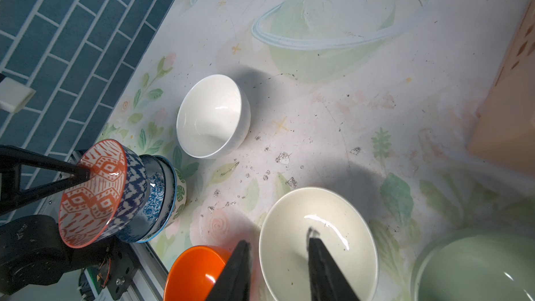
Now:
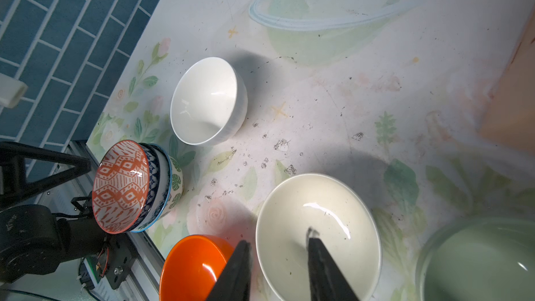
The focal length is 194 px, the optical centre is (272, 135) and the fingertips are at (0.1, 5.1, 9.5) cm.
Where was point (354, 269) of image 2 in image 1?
[353, 278]
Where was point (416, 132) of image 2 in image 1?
[410, 147]
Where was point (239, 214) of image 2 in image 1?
[241, 225]
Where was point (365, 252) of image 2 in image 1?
[363, 262]
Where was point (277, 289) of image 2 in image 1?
[279, 298]
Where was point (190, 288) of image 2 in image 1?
[193, 299]
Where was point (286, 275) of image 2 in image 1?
[288, 285]
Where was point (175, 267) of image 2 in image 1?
[179, 278]
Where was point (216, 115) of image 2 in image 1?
[220, 129]
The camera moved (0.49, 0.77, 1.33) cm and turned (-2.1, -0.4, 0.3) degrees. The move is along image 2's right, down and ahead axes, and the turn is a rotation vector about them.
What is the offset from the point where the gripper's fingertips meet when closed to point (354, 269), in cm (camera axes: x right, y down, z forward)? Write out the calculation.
Same point in image 1: (353, 278)
Lens distortion: small
Corrected for the turn = (353, 278) rotated by (2.1, 0.4, -0.3) degrees = (353, 267)
Disparity in y = 267 − 269 = -2 px, too small to triangulate
Estimated depth ≈ 19.6 cm
Right of the camera ≈ 8.3 cm
Down from the camera ≈ 12.6 cm
Offset = (right, down, depth) − fingertips = (8.3, 12.6, 19.6) − (0.1, 5.1, 9.5) = (8.2, 7.5, 10.1) cm
Between the fingers? no
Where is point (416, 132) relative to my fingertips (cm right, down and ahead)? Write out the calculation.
Same point in image 1: (410, 147)
Lens distortion: small
Corrected for the turn = (410, 147) rotated by (2.1, 0.4, -0.3) degrees = (412, 139)
Disparity in y = 139 − 132 = 7 px, too small to triangulate
Estimated depth ≈ 21.6 cm
Right of the camera = (x − centre x) × depth ÷ focal length = (416 − 272) × 21.6 ÷ 194 = 16.0 cm
Down from the camera = (y − centre y) × depth ÷ focal length = (132 − 135) × 21.6 ÷ 194 = -0.3 cm
Offset = (right, down, depth) − fingertips = (16.0, -0.3, 21.6) − (0.1, 5.1, 9.5) = (15.9, -5.4, 12.1) cm
Between the fingers? no
